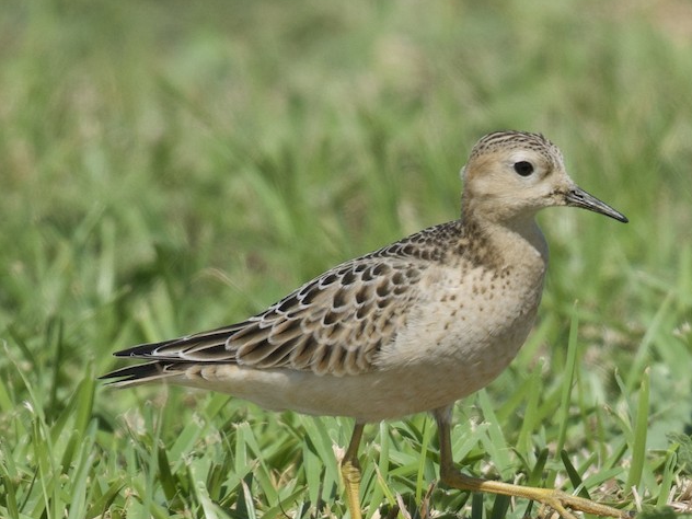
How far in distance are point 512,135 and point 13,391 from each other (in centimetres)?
220

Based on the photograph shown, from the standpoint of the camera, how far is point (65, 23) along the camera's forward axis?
11450 mm

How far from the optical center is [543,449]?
18.6 feet

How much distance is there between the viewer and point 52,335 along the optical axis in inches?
262

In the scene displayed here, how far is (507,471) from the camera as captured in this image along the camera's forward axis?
18.6 ft

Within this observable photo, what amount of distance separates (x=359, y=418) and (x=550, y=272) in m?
2.18

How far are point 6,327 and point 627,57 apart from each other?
4.74 meters

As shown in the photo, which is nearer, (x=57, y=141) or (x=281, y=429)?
(x=281, y=429)

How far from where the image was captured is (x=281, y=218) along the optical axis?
25.9 ft

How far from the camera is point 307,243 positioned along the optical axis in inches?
302

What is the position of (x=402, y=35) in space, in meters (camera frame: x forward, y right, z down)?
(10.71, 0.37, -1.45)

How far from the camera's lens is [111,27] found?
11.3 meters

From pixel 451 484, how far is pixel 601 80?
463cm

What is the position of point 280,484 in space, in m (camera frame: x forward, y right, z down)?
(5.78, -0.23, 0.79)

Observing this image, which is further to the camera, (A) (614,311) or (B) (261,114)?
(B) (261,114)

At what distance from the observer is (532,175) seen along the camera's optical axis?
543 cm

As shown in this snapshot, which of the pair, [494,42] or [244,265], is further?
[494,42]

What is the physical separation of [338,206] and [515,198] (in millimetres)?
2892

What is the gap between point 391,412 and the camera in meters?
5.31

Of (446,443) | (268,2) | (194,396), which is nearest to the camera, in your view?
(446,443)

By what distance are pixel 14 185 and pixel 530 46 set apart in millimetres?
3415

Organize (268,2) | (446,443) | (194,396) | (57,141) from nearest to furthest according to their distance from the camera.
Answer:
(446,443) < (194,396) < (57,141) < (268,2)

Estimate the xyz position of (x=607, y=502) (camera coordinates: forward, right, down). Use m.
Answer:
(5.32, 0.85, 0.79)
